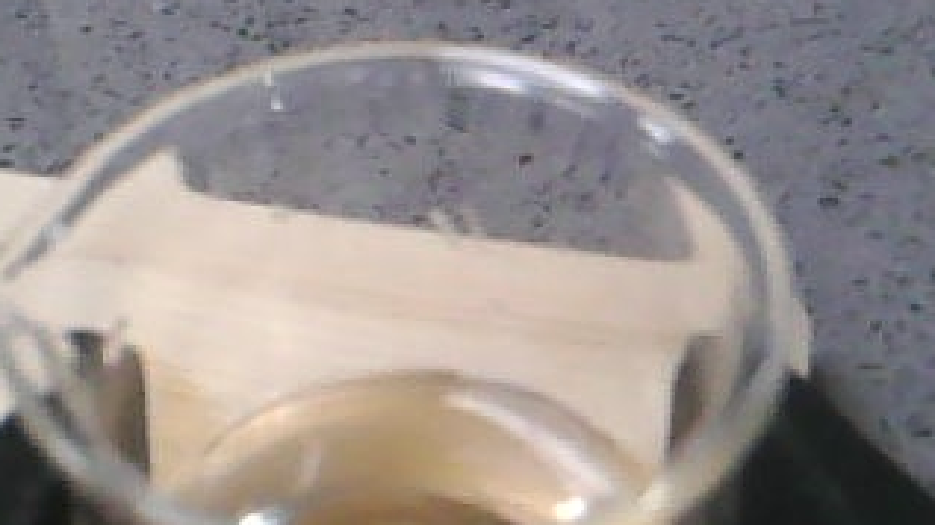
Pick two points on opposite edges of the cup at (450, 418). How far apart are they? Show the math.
Real size ≈ 5.1 cm
Edge pixels: (22, 418), (765, 418)
Size in pixels = 765 - 22 = 743 px
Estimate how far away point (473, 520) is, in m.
0.125
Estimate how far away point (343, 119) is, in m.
0.132
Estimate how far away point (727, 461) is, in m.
0.104
